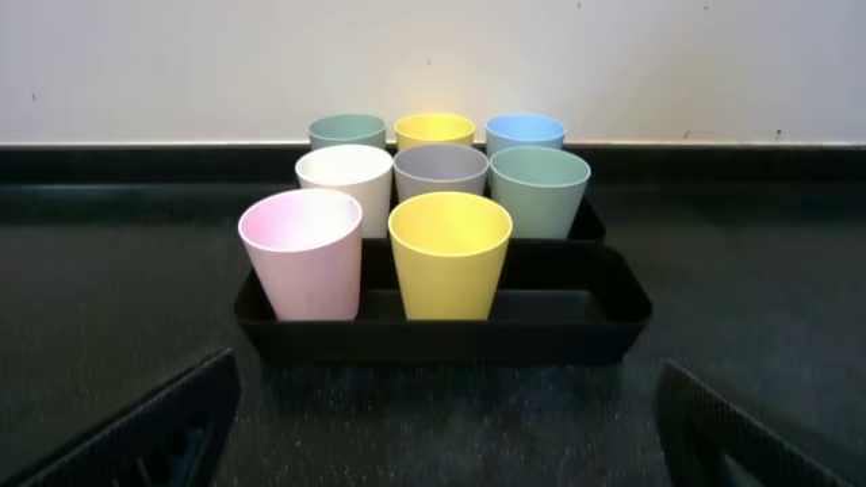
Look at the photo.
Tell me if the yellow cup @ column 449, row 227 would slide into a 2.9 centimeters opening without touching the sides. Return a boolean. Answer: False
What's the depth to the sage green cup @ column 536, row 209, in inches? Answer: 13.2 inches
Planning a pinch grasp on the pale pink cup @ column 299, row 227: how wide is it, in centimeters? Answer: 6.6 centimeters
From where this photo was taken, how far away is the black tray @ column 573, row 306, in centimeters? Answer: 33.9 centimeters
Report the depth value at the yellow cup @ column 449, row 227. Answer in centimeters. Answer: 31.0 centimeters
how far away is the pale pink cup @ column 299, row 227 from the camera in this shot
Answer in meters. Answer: 0.301 meters
